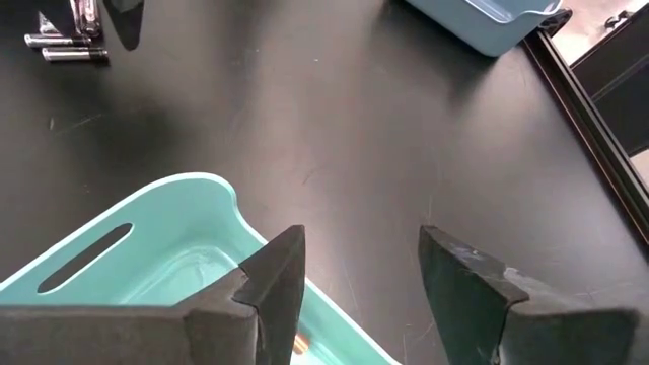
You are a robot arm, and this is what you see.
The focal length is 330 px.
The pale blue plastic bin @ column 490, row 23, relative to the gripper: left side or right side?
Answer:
right
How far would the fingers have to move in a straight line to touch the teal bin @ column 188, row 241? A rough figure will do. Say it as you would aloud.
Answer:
sixteen centimetres
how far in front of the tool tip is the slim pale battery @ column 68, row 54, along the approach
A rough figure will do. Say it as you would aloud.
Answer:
twenty centimetres
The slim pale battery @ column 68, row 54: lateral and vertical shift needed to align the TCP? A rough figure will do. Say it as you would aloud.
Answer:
left by twenty-three centimetres; up by six centimetres
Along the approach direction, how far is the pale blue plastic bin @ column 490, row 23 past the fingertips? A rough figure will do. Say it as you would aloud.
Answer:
thirty-four centimetres
